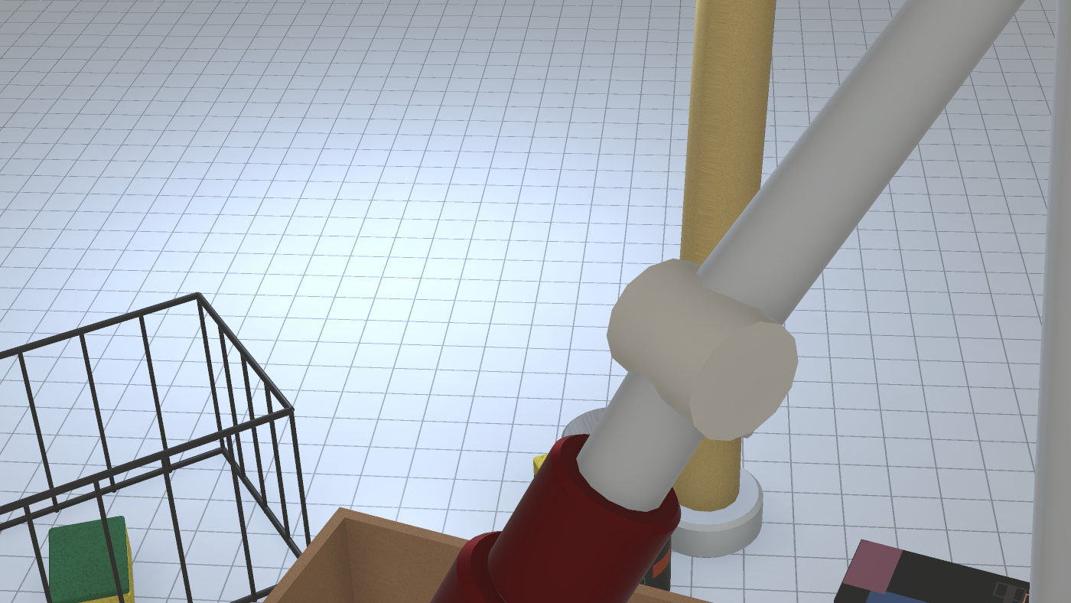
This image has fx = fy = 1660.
What's the distance from my viewpoint to the point at (787, 99) in meters? A rough figure will do. Answer: 2.1 metres
camera distance: the point at (885, 47) less than the sponge near (89, 562)? Return a boolean. Answer: True
depth of the point at (789, 406)
I need it in meters. A rough figure will do. Answer: 1.5 metres
the point at (773, 14) or the point at (162, 363) nearer to camera Answer: The point at (773, 14)
